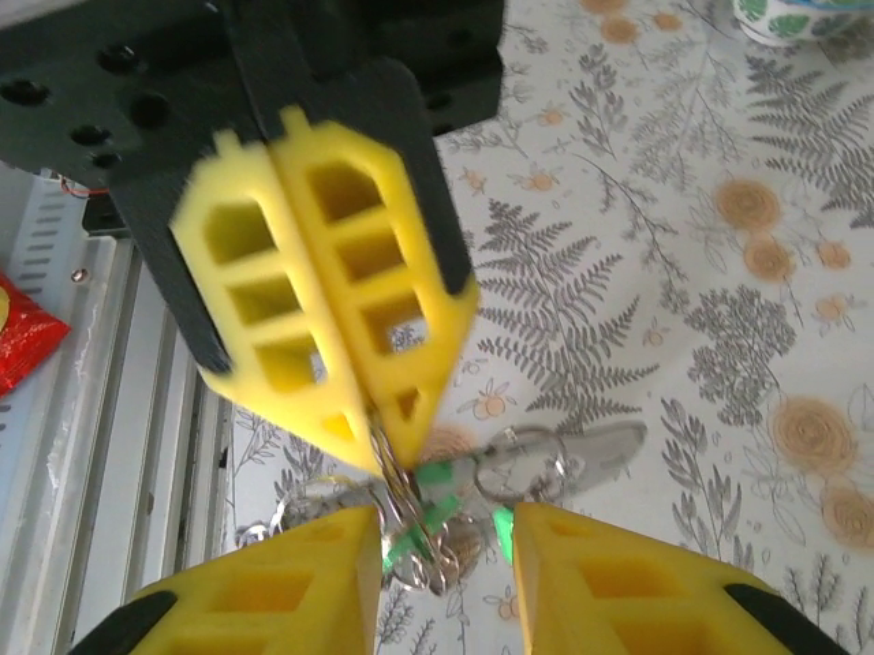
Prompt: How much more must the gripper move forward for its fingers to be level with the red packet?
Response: 20.5 cm

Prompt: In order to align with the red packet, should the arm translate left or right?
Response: left

